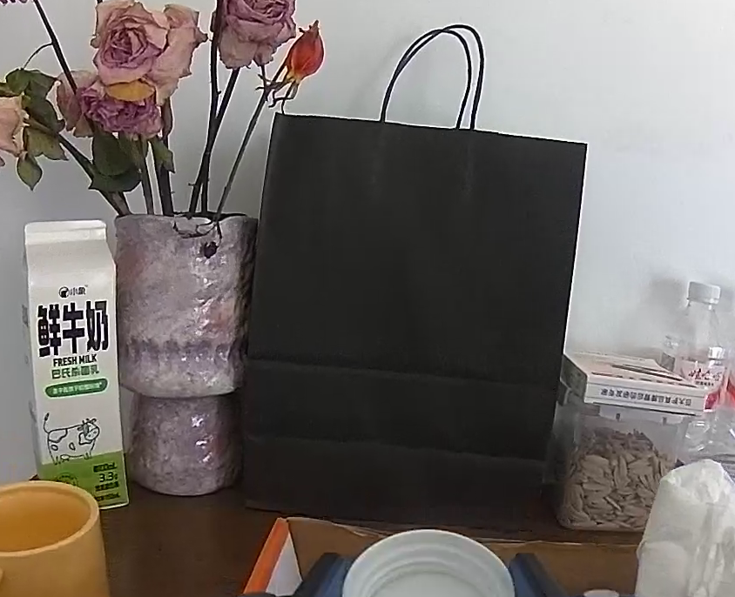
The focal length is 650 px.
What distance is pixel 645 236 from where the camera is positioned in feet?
1.993

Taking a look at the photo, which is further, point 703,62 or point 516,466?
point 703,62

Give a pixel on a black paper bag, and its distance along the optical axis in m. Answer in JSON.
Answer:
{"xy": [418, 316], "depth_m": 0.514}

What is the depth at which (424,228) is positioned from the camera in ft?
1.674

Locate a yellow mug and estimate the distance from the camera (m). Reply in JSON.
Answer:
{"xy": [22, 564], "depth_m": 0.280}

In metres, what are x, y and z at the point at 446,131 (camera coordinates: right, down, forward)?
(0.061, -0.135, 0.509)

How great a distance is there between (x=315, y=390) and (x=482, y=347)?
139mm

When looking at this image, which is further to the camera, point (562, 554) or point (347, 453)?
point (347, 453)

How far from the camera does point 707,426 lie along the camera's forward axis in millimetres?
572

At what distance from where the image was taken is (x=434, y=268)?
1.675 feet

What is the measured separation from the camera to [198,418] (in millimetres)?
538

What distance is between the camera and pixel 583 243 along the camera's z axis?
612 mm

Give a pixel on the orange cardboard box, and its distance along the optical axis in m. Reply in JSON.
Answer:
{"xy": [272, 560], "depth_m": 0.315}

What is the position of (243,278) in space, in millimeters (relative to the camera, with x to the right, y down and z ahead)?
(-103, -18, 535)

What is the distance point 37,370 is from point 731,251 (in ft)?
2.152

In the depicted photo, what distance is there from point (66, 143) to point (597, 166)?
48.3cm

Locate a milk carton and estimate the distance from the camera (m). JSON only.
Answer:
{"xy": [74, 359], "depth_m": 0.470}

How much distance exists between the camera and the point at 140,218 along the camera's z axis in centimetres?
49.8

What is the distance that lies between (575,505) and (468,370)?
15.3 centimetres

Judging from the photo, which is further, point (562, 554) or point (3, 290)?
point (3, 290)

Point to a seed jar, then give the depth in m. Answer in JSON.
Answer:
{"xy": [614, 464], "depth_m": 0.507}

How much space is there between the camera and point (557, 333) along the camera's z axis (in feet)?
1.638
